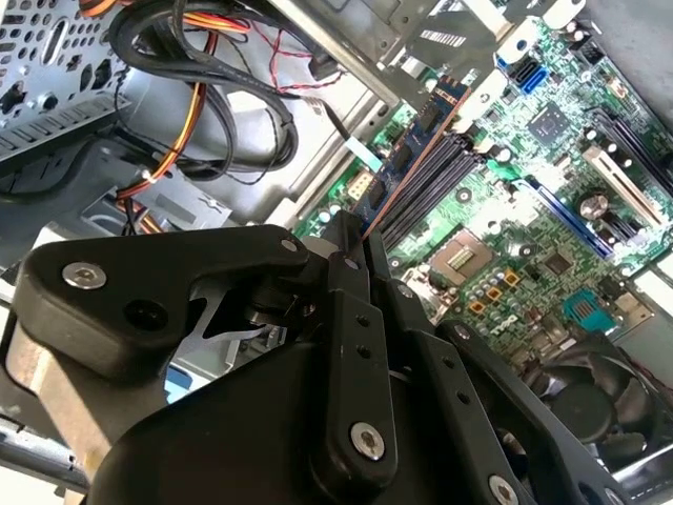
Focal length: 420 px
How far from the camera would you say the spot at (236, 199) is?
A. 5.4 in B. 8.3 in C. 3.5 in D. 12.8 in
D
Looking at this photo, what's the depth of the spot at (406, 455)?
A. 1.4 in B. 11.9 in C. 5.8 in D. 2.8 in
D
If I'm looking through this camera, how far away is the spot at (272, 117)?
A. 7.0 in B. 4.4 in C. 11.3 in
C
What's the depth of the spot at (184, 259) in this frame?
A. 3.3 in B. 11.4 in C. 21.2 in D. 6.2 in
A
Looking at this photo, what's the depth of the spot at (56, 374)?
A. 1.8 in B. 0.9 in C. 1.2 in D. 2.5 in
D
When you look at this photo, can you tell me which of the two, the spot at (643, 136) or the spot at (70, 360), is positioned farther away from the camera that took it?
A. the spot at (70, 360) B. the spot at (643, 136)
B
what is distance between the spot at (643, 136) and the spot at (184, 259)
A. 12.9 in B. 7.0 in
A
